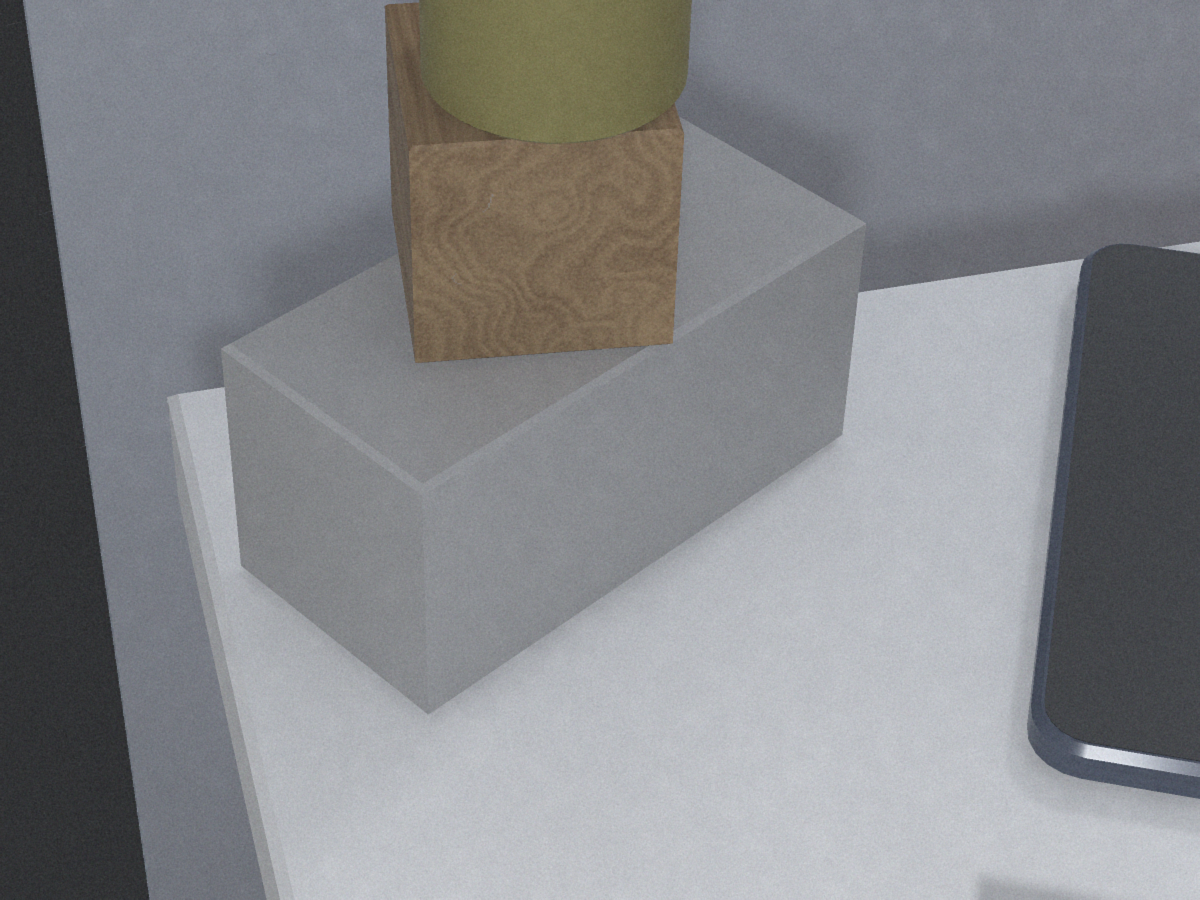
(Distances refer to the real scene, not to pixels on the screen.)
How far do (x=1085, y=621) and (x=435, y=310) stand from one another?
0.403 feet

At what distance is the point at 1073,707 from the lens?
0.42m

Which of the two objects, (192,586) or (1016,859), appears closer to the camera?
(1016,859)

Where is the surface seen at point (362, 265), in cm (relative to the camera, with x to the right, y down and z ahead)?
(-7.0, -5.4, 75.5)

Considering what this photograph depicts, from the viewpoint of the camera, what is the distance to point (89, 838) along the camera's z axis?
1.18 meters

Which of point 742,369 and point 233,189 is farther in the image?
point 233,189

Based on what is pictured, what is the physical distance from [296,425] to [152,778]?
0.48 m

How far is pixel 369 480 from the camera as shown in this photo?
40.4cm

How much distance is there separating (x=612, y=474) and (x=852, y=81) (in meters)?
0.35

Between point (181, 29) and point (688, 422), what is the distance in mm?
299

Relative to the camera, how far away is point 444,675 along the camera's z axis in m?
0.42

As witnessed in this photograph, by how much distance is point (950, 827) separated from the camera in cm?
41.2

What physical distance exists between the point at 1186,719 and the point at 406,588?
0.422 feet

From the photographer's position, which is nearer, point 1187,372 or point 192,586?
point 1187,372

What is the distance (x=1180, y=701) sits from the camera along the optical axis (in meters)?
0.42

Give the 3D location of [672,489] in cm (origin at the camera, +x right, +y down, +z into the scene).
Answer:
(1.3, 0.7, 44.7)

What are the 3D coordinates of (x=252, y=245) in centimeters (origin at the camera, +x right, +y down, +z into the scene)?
(-10.0, -5.9, 74.0)

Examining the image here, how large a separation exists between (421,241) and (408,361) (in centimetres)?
2.5

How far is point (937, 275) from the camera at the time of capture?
81.8 centimetres

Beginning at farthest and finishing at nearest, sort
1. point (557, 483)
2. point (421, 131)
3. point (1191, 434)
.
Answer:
point (1191, 434) > point (557, 483) > point (421, 131)

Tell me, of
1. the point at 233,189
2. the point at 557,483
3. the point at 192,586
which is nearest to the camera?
the point at 557,483

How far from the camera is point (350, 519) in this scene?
0.41 meters

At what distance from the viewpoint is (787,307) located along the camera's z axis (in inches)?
17.53
